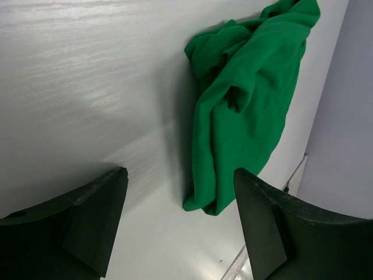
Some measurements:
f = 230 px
Next, the distance between the green t-shirt at pixel (245,105) and point (24,148). Answer: 126mm
From where the camera stands, is the green t-shirt at pixel (245,105) or point (34,141) closer? Answer: point (34,141)
Distance, point (363,62) to point (84,173)? Answer: 767mm
